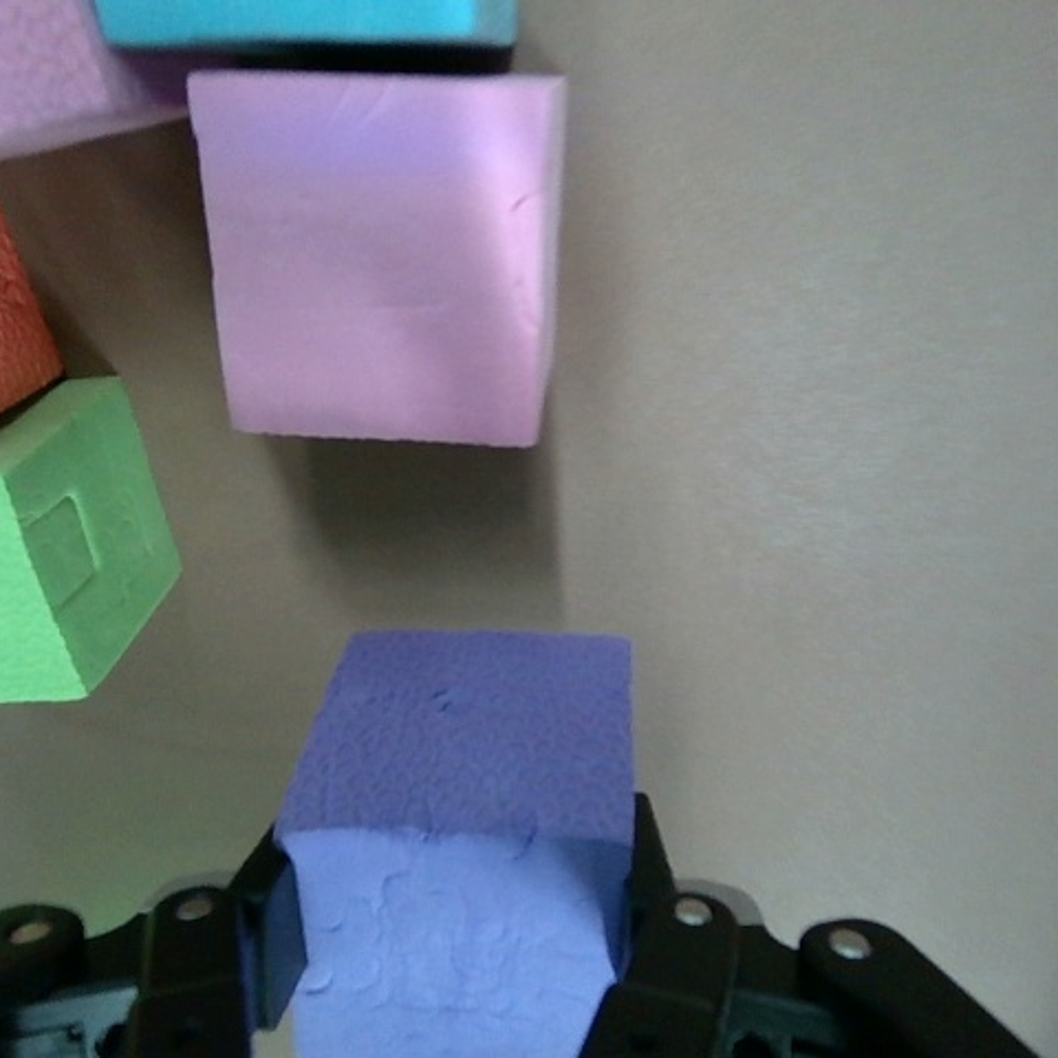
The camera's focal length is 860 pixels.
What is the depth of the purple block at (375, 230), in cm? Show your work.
True size ≈ 6.1 cm
Opposite edges: (373, 438), (377, 76)
Size in pixels = √((377 - 373)² + (438 - 76)²) = 362 px
Depth = focal length · true size / size in pixels = 860 · 6.1 / 362 = 14.5 cm
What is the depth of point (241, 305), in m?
0.153
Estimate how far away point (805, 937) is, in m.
0.109
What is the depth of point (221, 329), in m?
0.156
